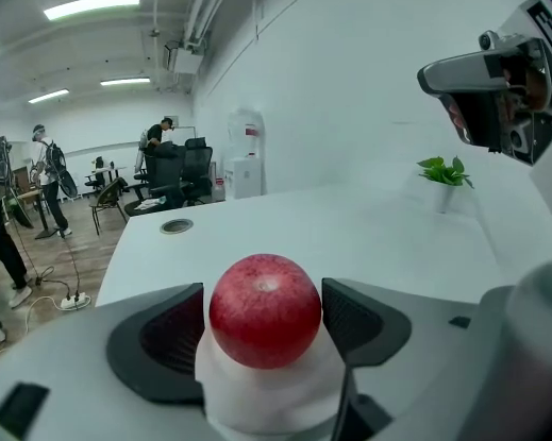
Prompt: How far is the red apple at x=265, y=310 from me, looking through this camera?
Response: 0.068m

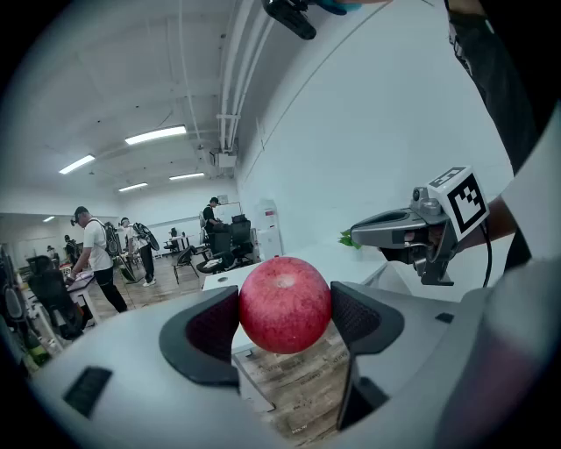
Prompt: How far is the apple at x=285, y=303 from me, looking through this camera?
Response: 0.065m

